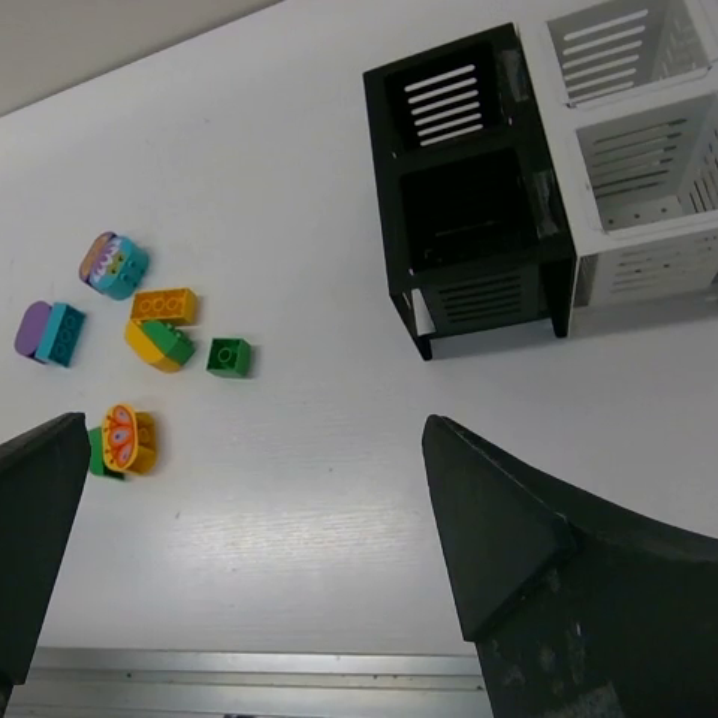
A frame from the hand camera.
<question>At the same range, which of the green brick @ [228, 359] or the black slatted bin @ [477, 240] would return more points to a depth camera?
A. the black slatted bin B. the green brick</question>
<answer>A</answer>
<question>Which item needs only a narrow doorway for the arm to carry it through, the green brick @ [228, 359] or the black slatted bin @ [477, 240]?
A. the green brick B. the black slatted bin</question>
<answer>A</answer>
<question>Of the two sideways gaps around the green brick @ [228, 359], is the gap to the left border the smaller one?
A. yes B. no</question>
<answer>A</answer>
